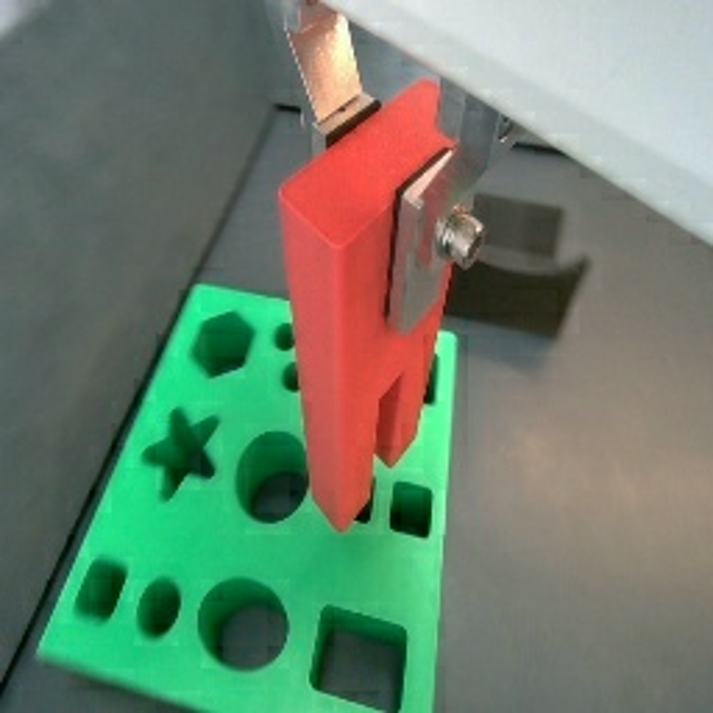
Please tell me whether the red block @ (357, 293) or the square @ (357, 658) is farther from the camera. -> square
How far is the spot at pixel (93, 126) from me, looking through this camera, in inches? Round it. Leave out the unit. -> 14
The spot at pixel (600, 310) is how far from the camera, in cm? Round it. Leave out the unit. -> 43
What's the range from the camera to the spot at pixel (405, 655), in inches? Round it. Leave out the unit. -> 10
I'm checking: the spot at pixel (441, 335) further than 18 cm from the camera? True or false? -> true
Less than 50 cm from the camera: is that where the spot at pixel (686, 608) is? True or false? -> true
